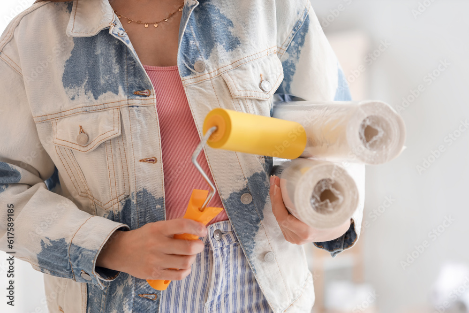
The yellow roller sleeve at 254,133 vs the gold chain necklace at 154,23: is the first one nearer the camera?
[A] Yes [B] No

[A]

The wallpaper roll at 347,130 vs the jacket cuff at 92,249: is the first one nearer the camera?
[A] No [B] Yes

[B]

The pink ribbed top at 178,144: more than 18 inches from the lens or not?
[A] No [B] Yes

[B]

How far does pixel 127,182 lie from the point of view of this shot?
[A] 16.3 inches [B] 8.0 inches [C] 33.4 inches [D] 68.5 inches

[C]

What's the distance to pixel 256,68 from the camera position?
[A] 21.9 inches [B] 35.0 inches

[B]

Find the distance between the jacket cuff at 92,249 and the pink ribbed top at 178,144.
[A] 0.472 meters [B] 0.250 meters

[B]

